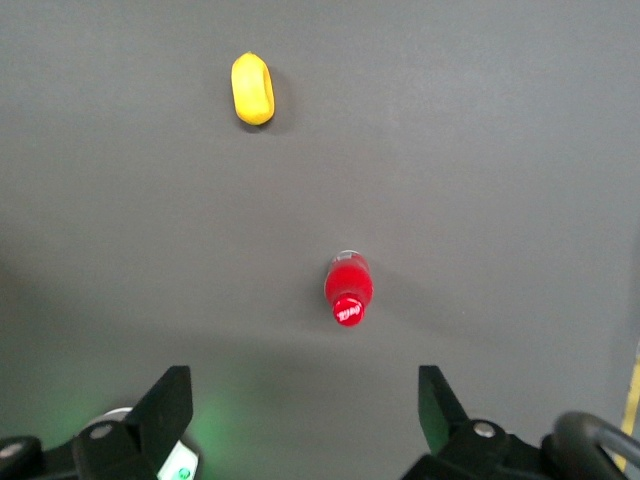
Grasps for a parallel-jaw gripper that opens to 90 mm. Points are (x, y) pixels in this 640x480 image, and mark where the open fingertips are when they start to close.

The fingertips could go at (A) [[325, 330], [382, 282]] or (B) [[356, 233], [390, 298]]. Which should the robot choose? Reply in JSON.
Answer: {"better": "A", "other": "misses"}

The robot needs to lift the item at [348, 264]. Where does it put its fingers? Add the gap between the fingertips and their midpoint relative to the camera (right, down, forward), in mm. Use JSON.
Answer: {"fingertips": [[315, 292], [381, 307]], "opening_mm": 64, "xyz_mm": [22, 56, 362]}

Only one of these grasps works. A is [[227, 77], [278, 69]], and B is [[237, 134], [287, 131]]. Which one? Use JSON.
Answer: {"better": "A", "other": "slips"}

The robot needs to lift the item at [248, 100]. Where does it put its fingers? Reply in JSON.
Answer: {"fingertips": [[230, 94], [280, 89]]}

